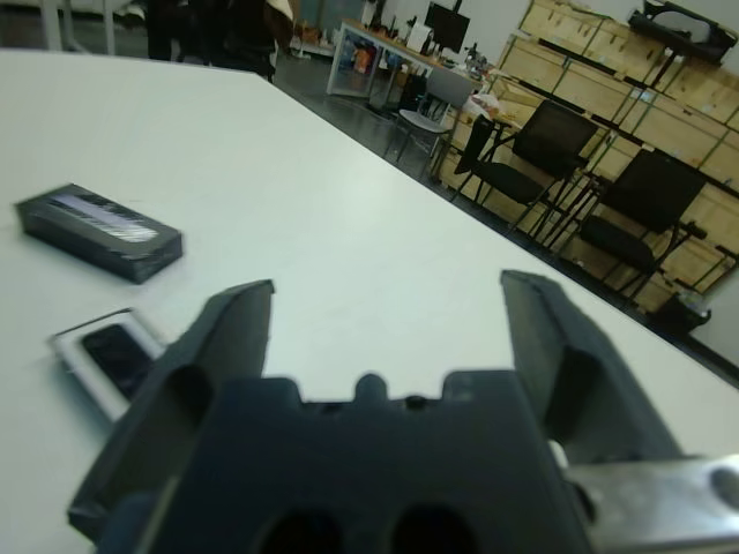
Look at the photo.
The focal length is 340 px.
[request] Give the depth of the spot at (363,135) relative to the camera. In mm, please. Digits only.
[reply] 3009
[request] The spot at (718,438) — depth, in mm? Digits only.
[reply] 386
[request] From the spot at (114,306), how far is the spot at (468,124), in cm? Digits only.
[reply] 277.6
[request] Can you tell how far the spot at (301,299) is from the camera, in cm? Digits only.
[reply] 32.7
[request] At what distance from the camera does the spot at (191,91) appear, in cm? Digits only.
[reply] 61.6
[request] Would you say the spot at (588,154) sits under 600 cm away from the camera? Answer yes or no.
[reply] Yes
